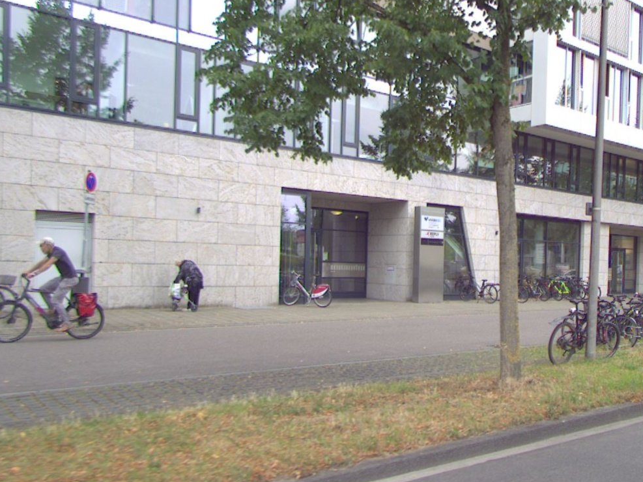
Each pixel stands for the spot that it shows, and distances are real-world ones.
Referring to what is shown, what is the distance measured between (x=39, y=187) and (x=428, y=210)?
1232 cm

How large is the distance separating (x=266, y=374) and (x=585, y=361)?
15.7 feet

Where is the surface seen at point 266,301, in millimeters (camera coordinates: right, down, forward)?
(-1655, 1814, 20579)

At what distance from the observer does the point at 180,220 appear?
756 inches

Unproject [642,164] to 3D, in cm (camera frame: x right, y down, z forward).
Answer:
(1828, -428, 3502)

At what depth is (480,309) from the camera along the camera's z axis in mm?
20610

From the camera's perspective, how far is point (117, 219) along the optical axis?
18335 mm

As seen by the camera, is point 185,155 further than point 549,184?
No

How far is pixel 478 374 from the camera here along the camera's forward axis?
28.3ft

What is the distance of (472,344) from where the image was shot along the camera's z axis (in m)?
12.9

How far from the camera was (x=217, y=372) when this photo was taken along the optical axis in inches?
381

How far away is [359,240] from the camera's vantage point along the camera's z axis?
86.1 feet

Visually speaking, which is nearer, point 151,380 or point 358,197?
point 151,380

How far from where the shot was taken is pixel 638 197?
105 feet

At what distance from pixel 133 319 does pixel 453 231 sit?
13410 mm

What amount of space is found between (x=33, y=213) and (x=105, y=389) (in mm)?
10363

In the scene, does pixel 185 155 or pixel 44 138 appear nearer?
pixel 44 138

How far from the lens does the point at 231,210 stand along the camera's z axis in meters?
20.0

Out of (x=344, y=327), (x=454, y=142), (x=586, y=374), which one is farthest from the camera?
(x=344, y=327)

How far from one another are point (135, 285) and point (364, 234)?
10.1 meters

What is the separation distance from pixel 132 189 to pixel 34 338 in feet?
21.2

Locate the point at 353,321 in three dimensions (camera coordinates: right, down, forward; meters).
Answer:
(0.84, 2.00, 16.71)

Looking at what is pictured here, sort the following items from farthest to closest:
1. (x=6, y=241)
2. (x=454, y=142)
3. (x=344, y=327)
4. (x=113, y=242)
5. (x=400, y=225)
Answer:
(x=400, y=225), (x=113, y=242), (x=6, y=241), (x=344, y=327), (x=454, y=142)
